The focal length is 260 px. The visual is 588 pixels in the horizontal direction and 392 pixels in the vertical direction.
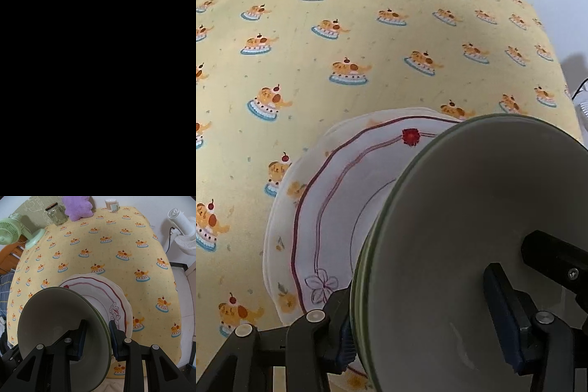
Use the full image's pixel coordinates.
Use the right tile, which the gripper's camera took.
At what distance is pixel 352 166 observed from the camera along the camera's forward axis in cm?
15.1

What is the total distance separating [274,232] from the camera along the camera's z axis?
13.7cm

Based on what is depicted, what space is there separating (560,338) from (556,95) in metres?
0.36

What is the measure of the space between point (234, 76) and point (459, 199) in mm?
248

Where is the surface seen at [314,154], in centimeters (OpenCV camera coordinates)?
(-5.0, -2.6, 15.5)

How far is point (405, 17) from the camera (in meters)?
0.27

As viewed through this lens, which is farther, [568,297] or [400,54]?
[400,54]

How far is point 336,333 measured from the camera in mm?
74

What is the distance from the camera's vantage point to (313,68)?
0.723 feet

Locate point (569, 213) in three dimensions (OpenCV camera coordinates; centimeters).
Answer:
(8.6, 0.8, 10.3)

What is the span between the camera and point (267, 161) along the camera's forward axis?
18.8 centimetres

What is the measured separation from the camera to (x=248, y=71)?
8.09 inches

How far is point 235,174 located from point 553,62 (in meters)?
0.47

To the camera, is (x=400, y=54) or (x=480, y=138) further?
(x=400, y=54)

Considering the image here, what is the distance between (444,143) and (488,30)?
1.154 ft

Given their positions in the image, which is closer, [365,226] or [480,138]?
[480,138]

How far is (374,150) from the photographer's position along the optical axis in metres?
0.16

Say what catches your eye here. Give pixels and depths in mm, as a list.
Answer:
- green-rimmed grey bowl (494, 243): 115 mm
